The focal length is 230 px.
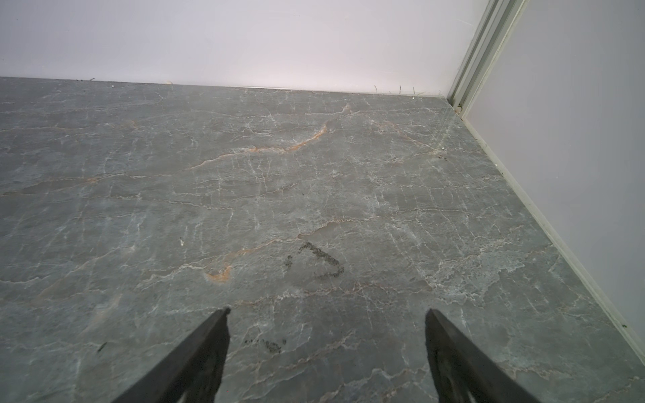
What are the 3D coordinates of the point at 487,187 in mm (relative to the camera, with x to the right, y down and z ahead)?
(189, -7, 264)

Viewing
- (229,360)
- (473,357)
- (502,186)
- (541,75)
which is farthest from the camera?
(541,75)

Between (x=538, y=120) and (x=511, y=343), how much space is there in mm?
279

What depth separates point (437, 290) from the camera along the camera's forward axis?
18.3 centimetres

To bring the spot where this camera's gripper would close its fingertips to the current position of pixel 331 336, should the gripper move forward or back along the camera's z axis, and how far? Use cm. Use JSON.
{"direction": "forward", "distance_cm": 6.3}

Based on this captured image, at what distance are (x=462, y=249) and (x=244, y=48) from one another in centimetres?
40.7

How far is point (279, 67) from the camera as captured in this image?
39.0 centimetres

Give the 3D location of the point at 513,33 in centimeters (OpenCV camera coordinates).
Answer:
(27.9, -22.3, 33.4)

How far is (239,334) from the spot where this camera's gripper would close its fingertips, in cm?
9.2

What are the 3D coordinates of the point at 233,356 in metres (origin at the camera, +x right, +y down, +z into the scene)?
(-0.059, 0.099, 0.146)

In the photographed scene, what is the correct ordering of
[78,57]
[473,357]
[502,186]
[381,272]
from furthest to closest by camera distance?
[78,57] > [502,186] > [381,272] > [473,357]

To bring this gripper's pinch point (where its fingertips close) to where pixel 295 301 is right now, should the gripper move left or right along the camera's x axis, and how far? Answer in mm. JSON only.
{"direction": "left", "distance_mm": 21}

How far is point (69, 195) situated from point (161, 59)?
0.846ft

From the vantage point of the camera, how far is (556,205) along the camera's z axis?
276 mm

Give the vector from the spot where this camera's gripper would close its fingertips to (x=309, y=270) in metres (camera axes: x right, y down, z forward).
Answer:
(-0.012, 0.009, 0.092)

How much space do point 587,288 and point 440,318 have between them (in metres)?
0.21

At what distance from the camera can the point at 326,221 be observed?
8.60 inches

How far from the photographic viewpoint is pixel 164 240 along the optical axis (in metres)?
0.20

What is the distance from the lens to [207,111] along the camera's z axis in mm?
327

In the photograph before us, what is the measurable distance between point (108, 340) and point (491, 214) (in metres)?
0.34

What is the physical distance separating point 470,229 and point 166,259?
275mm

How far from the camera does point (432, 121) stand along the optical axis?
0.35m

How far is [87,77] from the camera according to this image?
1.233ft

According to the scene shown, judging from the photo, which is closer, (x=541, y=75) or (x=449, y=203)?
(x=449, y=203)

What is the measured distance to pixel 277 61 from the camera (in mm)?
385

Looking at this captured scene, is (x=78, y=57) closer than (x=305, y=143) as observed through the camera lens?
No

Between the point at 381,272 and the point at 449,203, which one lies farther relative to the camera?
the point at 449,203
